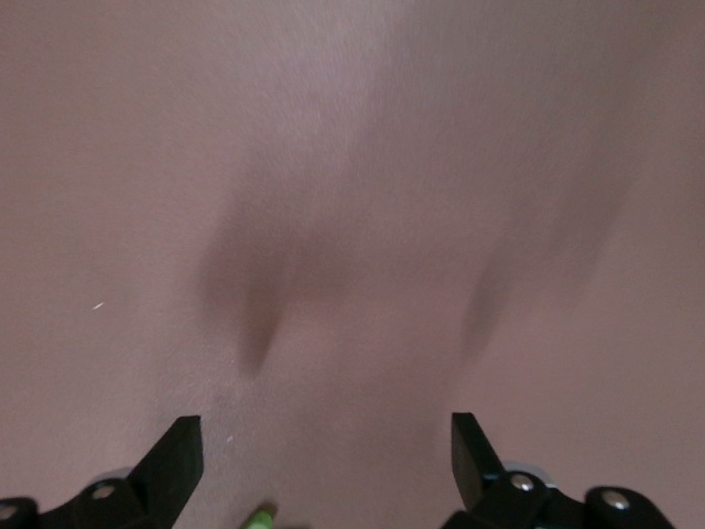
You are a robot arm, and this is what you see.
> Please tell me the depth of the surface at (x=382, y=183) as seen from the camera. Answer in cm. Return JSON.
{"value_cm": 17.2}
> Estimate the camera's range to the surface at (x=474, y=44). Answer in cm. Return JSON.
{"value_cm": 16.6}
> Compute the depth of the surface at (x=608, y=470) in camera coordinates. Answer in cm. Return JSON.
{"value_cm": 19.7}
